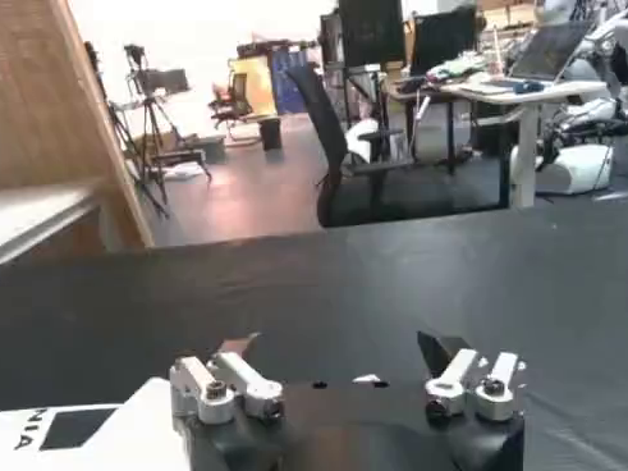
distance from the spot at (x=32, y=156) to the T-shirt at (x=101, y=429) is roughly 4.5 ft
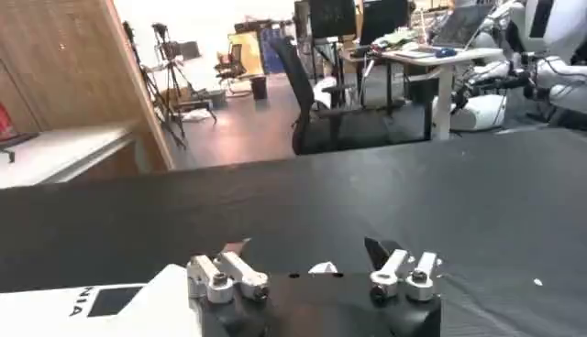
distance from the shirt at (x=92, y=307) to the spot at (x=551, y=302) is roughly 1.4 ft
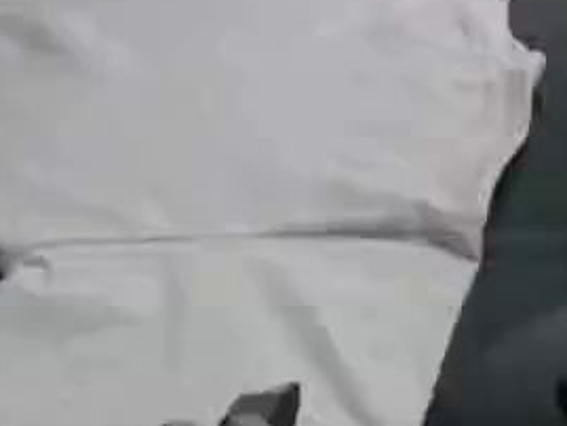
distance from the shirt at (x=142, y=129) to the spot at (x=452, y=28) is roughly 0.7 ft
